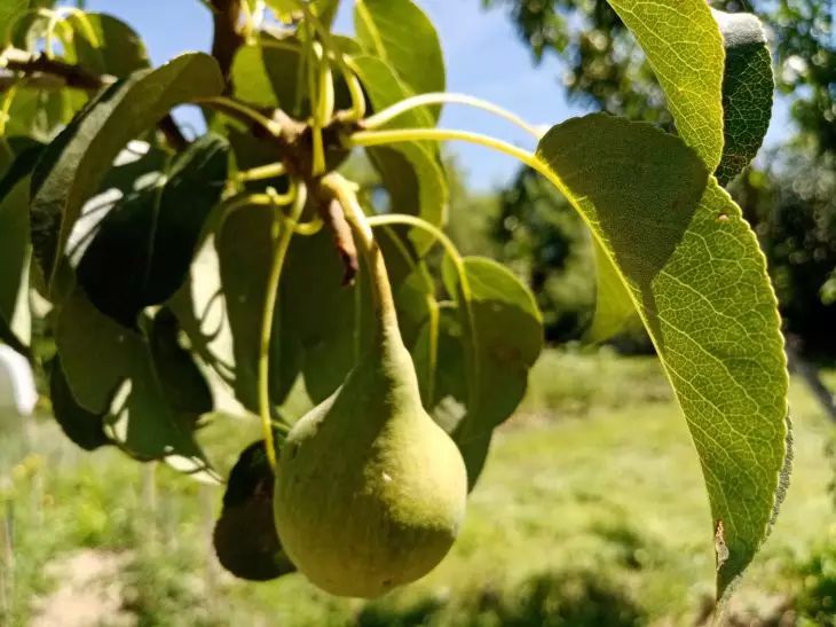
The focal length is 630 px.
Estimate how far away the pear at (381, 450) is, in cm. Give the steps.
Opposite edges: (386, 337), (386, 592)
True span ~ 5.0 cm
Span in the image = 592 - 337 = 255 px
Distance = focal length * true span / span in the image = 630 * 5.0 / 255 = 12.4 cm
